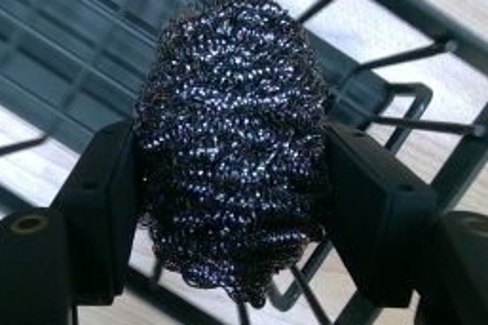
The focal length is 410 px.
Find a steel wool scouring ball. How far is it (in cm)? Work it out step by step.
Location: (230, 120)
Endpoints: (139, 153), (324, 149)
Size in pixels = √((324 - 139)² + (153 - 149)²) = 185 px
Real size ≈ 3.8 cm
Depth = focal length × real size / size in pixels = 410 × 3.8 / 185 = 8.4 cm
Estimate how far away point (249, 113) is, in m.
0.079
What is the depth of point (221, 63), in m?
0.080
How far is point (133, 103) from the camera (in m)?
0.170
